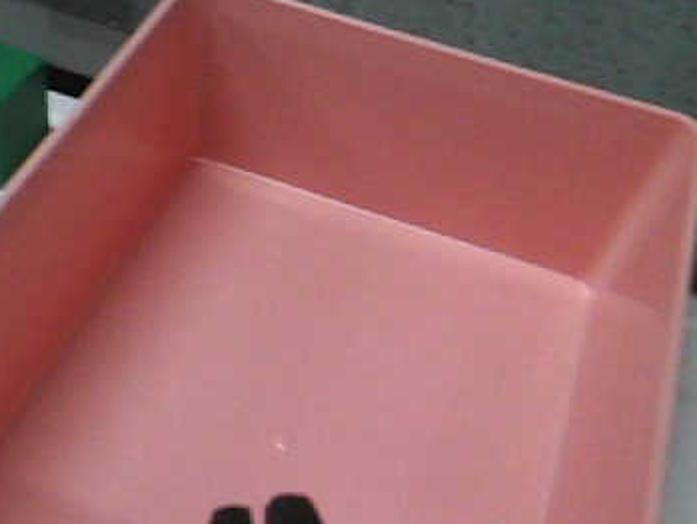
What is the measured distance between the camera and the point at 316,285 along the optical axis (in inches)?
18.28

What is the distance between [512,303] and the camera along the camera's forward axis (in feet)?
1.570

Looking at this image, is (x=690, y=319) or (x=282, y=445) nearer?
(x=282, y=445)

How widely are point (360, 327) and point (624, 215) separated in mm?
130

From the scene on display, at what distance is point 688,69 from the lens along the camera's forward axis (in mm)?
479

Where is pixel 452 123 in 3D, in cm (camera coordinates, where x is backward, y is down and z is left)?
(-45.6, -6.3, -4.7)

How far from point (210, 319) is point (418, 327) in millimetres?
96

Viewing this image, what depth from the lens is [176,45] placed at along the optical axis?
445 millimetres

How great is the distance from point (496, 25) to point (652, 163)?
99 mm

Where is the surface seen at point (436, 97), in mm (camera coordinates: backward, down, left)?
(-450, -73, -39)

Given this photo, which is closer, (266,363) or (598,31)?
(266,363)

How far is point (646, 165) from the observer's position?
1.467 feet

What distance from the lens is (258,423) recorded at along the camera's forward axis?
0.404 metres

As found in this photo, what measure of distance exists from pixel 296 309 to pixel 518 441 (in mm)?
113

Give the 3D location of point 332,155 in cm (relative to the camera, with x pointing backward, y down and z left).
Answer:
(-48.7, -5.2, 0.8)

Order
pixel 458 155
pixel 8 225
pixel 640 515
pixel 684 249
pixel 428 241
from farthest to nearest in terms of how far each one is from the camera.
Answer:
pixel 428 241 > pixel 458 155 > pixel 684 249 > pixel 8 225 > pixel 640 515

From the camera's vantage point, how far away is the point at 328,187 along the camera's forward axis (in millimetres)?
501

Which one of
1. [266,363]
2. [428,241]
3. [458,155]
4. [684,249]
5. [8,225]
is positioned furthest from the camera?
[428,241]

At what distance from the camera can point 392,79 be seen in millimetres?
450

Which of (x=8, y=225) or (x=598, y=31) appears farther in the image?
(x=598, y=31)

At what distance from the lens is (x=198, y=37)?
1.509 ft

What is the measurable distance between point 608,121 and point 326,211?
0.461ft

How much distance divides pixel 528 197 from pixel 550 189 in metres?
0.011
